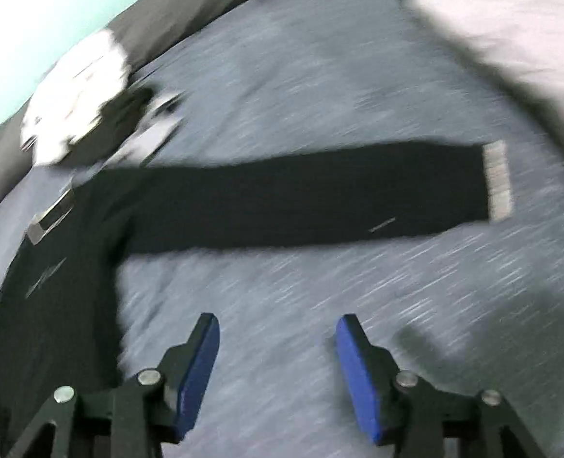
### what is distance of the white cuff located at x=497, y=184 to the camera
Its depth is about 17.2 cm.

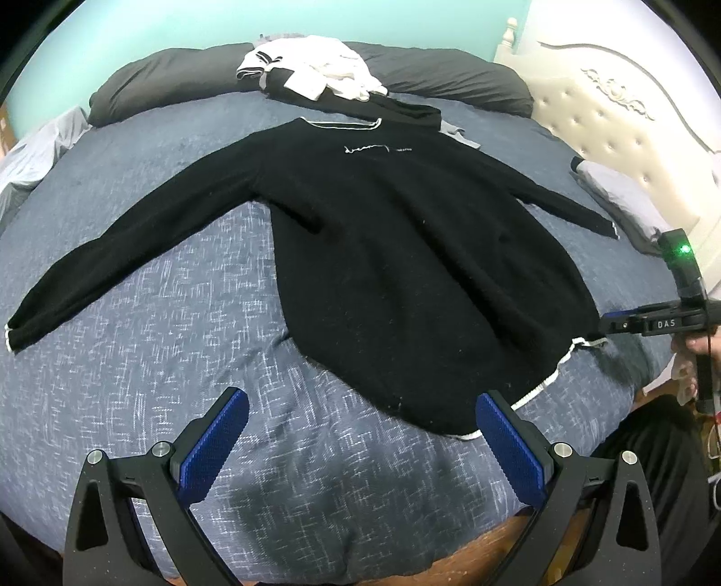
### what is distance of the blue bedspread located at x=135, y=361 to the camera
Its depth is about 17.9 cm.

